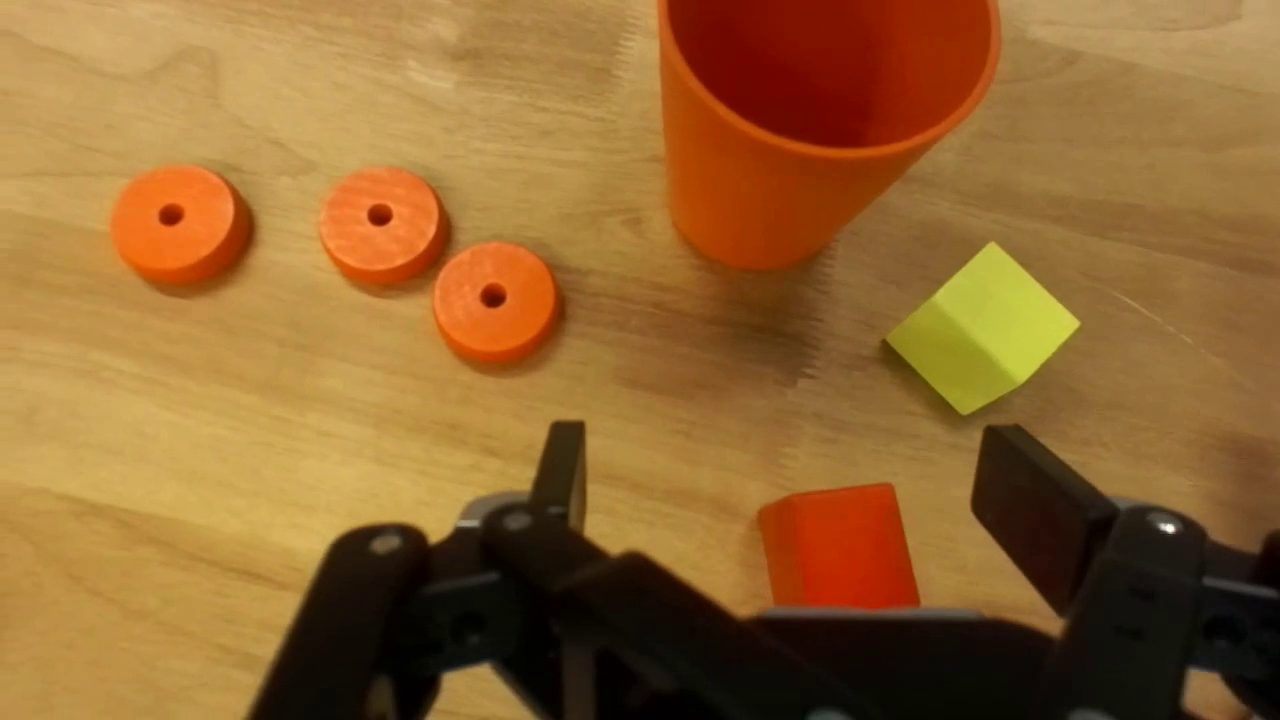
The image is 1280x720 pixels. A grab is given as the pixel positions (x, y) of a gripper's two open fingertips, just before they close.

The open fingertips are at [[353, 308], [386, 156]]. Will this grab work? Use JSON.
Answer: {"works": true}

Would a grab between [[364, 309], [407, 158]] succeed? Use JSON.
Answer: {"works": true}

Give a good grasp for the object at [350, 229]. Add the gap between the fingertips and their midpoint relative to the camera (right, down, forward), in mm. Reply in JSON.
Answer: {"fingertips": [[296, 275], [474, 191]], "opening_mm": 59, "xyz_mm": [-79, -41, 227]}

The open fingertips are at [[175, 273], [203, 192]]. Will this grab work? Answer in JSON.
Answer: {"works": false, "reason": "too_narrow"}

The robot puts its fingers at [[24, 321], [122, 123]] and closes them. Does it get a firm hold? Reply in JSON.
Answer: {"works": false, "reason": "misses"}

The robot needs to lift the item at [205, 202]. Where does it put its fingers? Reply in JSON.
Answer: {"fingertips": [[109, 298], [264, 168]]}

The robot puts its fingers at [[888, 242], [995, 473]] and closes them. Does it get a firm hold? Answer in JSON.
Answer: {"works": false, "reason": "blocked"}

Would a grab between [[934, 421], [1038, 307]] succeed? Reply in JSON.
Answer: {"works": true}

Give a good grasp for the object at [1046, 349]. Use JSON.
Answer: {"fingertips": [[891, 437], [1021, 241]]}

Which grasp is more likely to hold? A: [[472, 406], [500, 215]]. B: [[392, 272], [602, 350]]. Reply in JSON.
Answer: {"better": "A", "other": "blocked"}

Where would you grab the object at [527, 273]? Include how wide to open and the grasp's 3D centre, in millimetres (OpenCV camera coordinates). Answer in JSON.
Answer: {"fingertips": [[490, 192], [508, 432]], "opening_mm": 78, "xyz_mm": [-44, -17, 223]}

